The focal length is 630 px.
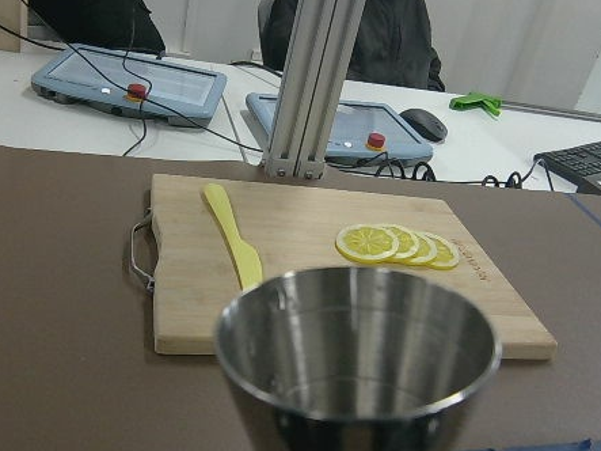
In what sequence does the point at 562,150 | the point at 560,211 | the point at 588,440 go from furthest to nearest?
the point at 562,150 > the point at 560,211 > the point at 588,440

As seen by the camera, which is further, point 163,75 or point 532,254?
point 163,75

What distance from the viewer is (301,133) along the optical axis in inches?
26.96

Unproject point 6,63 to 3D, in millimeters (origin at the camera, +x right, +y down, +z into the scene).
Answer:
(-519, -286, 1095)

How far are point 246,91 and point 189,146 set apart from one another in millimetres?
301

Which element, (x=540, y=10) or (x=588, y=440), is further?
(x=540, y=10)

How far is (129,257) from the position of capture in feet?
1.742

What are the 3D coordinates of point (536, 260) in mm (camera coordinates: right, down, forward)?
(256, 37, 689)

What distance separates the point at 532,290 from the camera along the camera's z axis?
634mm

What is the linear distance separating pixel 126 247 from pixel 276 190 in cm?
17.3

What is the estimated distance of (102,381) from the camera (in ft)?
1.360

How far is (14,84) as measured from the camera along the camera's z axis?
1.024 metres

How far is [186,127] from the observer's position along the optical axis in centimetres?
102.8

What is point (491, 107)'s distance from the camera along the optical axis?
4.801 ft

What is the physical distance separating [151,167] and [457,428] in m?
0.506

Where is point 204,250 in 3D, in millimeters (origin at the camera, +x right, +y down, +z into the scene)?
(-81, 21, 531)

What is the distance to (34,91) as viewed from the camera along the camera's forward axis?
101.9 cm

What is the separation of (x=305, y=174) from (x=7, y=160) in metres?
0.310

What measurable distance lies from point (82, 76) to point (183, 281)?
68.4cm

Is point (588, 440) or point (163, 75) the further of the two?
point (163, 75)

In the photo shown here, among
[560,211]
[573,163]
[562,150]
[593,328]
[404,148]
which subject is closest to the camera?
[593,328]

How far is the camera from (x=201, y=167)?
68.0cm

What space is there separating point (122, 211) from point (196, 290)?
148mm
